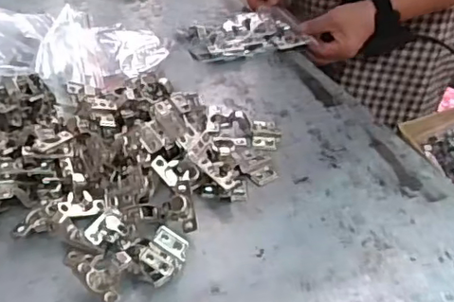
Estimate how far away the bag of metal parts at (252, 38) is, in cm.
83.6
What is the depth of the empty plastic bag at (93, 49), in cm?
72.0
